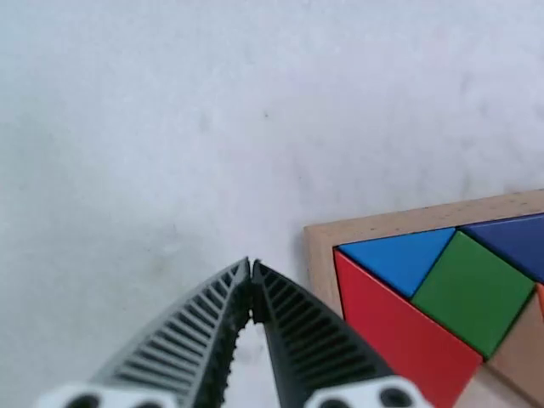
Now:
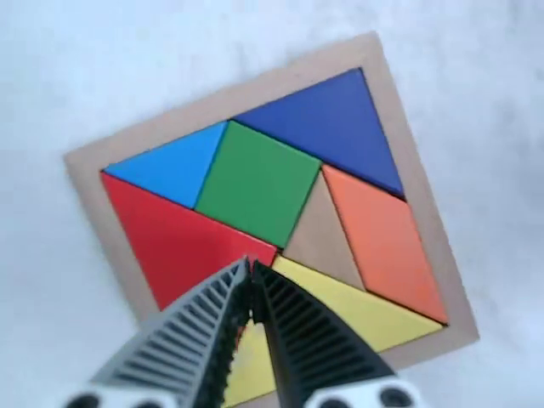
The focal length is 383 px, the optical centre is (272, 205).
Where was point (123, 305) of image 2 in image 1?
hidden
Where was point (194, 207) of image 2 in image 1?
[410, 299]
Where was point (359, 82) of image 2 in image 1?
out of view
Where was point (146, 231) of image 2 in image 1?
[361, 310]
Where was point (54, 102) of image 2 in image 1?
[300, 181]
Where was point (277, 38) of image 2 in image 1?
[501, 170]
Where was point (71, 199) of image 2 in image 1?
[292, 264]
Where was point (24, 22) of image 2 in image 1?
[292, 116]
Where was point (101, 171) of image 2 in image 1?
[334, 247]
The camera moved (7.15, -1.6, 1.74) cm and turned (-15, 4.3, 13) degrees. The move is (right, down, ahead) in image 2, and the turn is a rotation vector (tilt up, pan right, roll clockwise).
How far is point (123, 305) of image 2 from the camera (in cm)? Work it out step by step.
Same point in image 1: hidden, so can't triangulate
Depth ~ 14.8 cm
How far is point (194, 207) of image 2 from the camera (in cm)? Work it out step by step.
Same point in image 1: (410, 299)
Lens distortion: small
Corrected for the turn = (410, 299) rotated by (15, -4.3, -13) degrees = (382, 168)
Disparity in x = 382 - 194 = 188 px
Pixels from centre = 382 - 272 = 110 px
Depth = (focal length * move right - pixels from centre * move ahead) / disparity = (383 * 7.15 - 110 * 1.74) / 188 = (2738.45 - 191.4) / 188 = 2547.05 / 188 = 13.5 cm
